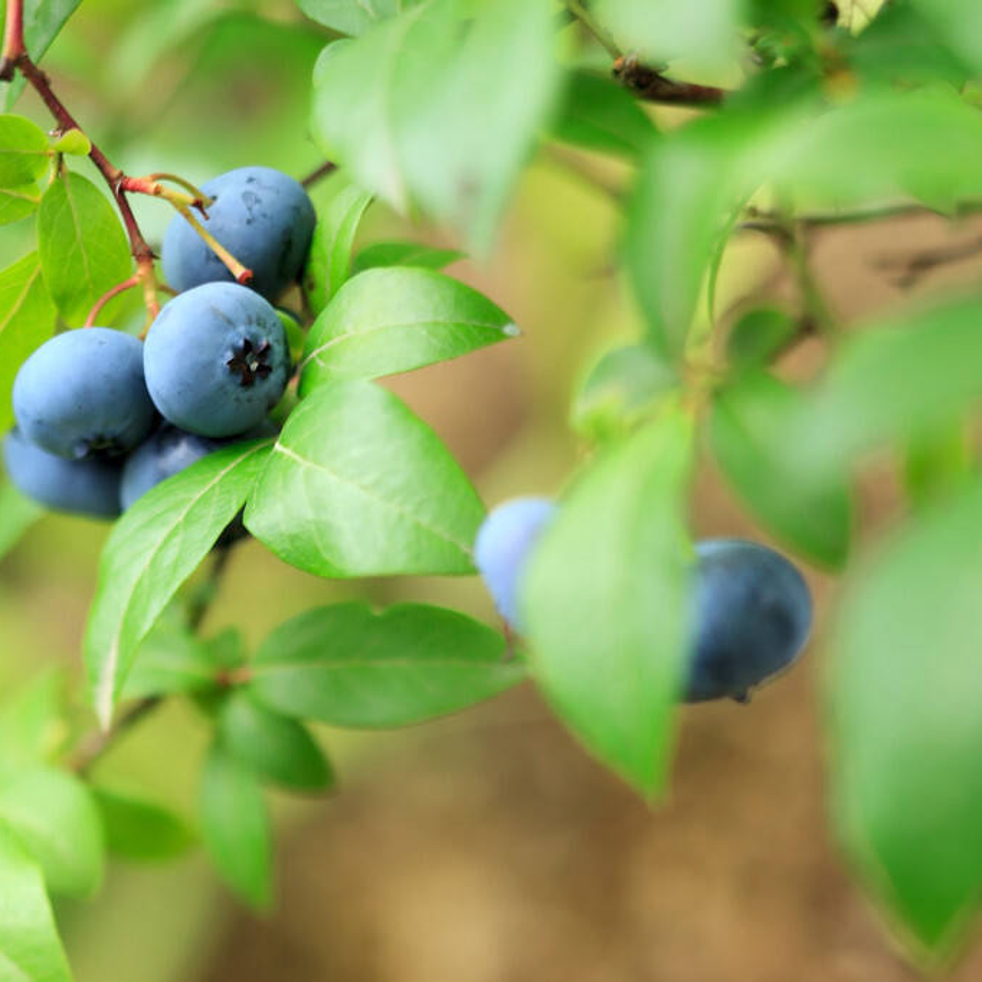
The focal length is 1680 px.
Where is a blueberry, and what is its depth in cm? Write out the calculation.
Position in the image: (745, 616)
Opposite edges: (727, 697), (759, 544)
Size in the image = √((759 − 727)² + (697 − 544)²) = 156 px
Actual size ≈ 1.6 cm
Depth = focal length × actual size / size in the image = 1680 × 1.6 / 156 = 17.2 cm
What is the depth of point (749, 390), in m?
0.143
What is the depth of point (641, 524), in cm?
12.8
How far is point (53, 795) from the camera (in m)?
0.215
